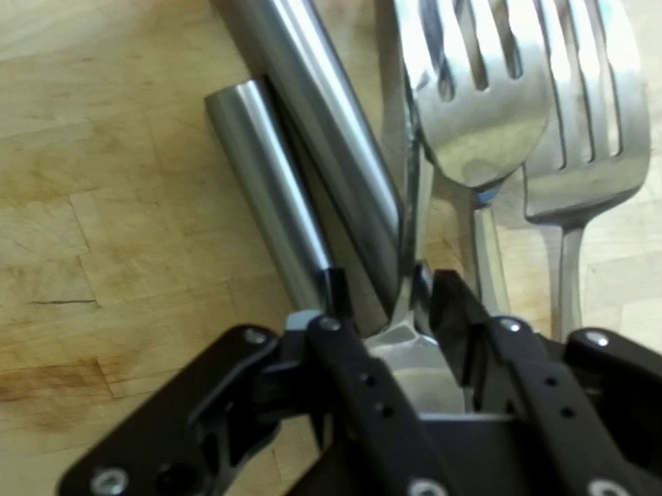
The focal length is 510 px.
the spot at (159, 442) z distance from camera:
0.085 metres
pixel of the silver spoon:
(425, 381)
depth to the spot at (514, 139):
0.162 metres
